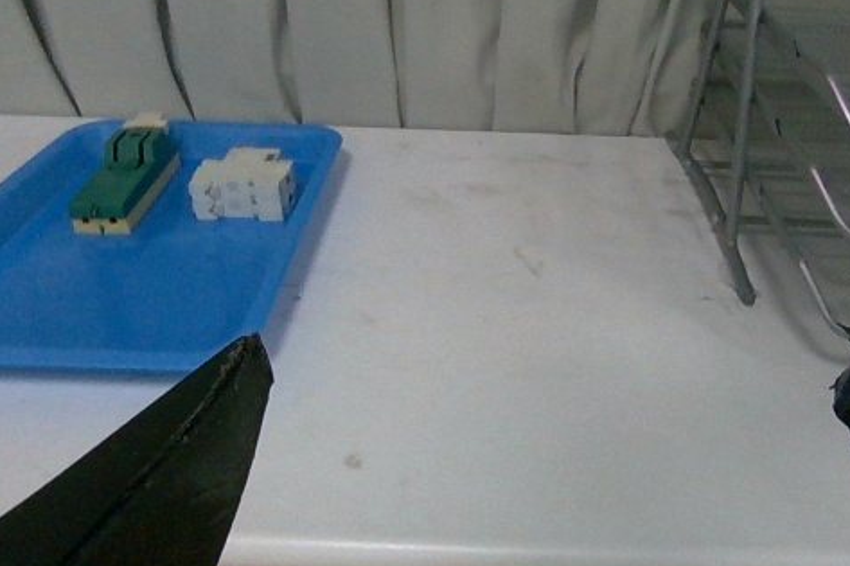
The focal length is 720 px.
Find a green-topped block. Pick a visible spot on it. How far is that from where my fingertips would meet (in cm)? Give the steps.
Where the fingertips would meet: at (547, 343), depth ≈ 10.2 cm
Green-topped block: at (124, 184), depth ≈ 58.5 cm
Forward = object depth − fingertip depth = 58.5 − 10.2 = 48.3 cm
Right of the fingertips ≈ -30.4 cm
Down from the fingertips ≈ -2.8 cm
Distance = √(forward² + right² + down²) = √(48.3² + (-30.4)² + (-2.8)²) = 57.1 cm
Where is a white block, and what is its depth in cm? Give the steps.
Position in the image: (243, 187)
Edges: (189, 185), (295, 185)
Size in the image = 295 − 189 = 106 px
Physical size ≈ 8.4 cm
Distance from the camera = focal length × physical size / size in the image = 720 × 8.4 / 106 = 57.1 cm
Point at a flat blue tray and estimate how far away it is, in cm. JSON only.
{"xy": [20, 291], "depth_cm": 51.8}
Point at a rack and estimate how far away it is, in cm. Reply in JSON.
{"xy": [744, 108], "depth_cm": 52.7}
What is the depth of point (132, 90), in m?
0.739
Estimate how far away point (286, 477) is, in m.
0.390
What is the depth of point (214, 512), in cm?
8.6
